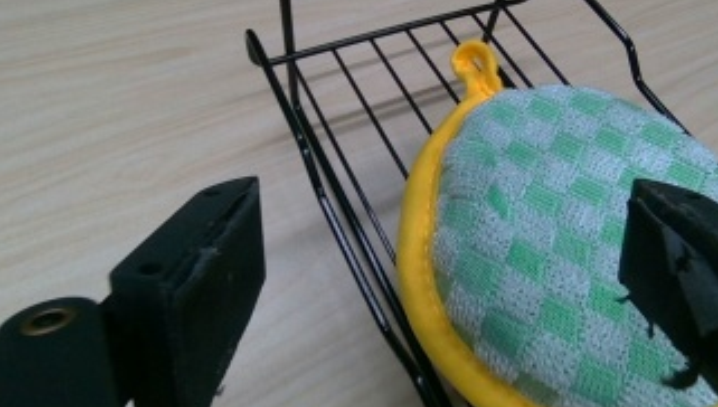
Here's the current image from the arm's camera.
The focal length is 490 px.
Q: pixel (303, 256) or the pot holder near (553, 238) nearer to camera
A: The pot holder near (553, 238)
Q: What's the distance from my viewpoint to pixel (359, 229)? (Unit: mm)
A: 198 millimetres
Q: Between pixel (372, 224) and the pot holder near (553, 238), what's the distance? (Unit: mm)
A: 86 millimetres
Q: How far into the scene is pixel (372, 224), counting from the camera? (Unit: mm)
A: 201 millimetres
Q: What depth does the camera see pixel (520, 332) at? (Unit: mm)
A: 121 millimetres
Q: How far off is pixel (359, 229) from pixel (3, 10)? (Unit: mm)
A: 211 millimetres
Q: Pixel (551, 159) is how far from the camera? (Unit: mm)
A: 144 millimetres
